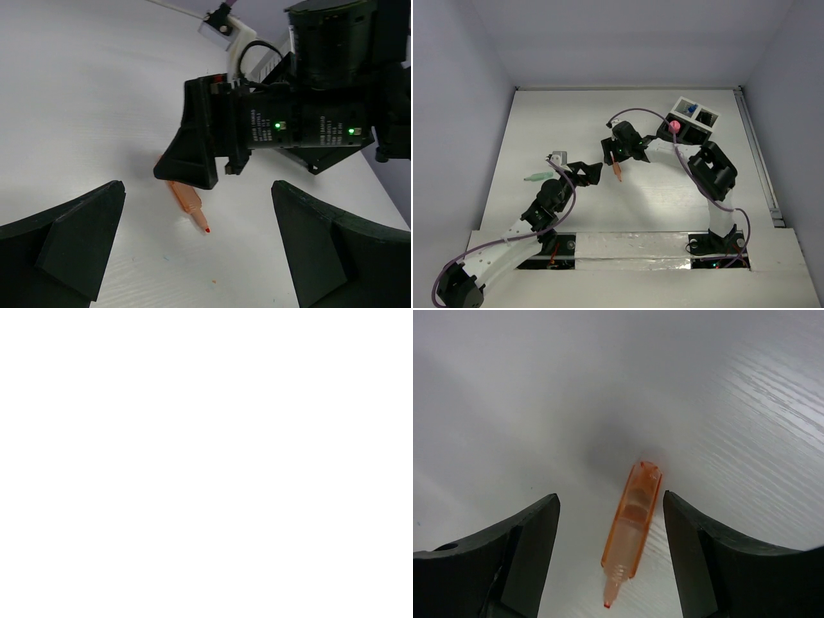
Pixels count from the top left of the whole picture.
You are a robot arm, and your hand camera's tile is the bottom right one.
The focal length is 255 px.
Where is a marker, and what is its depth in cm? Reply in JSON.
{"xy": [632, 526], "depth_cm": 16.9}
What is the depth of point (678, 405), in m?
0.158
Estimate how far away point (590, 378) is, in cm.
17.0
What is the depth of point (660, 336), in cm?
15.4
